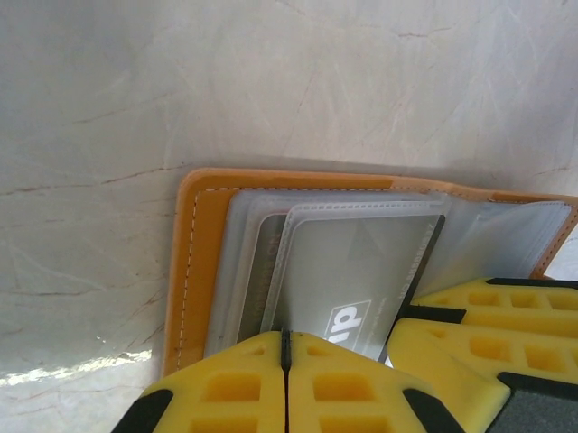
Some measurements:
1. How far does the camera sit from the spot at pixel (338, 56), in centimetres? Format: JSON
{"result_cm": 7.7}
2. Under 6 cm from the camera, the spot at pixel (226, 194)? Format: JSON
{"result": false}
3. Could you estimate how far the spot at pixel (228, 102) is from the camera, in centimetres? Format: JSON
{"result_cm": 7.0}
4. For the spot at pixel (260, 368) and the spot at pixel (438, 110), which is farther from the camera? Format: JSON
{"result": "spot at pixel (438, 110)"}
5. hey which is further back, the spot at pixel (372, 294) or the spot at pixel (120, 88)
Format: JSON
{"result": "spot at pixel (372, 294)"}
